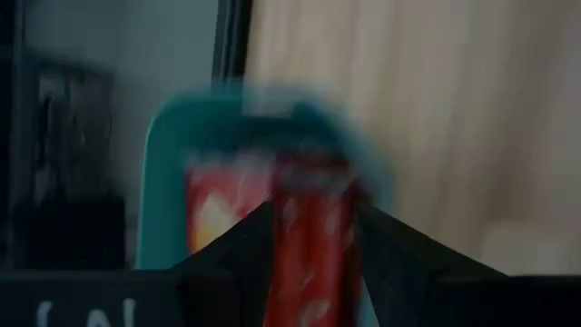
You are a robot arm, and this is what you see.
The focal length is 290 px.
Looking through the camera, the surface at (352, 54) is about 25.9 cm away.
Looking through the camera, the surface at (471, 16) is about 20.8 cm away.
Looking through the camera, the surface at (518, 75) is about 19.3 cm away.
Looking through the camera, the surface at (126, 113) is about 198.9 cm away.
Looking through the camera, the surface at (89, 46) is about 230.5 cm away.
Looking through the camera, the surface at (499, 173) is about 19.9 cm away.
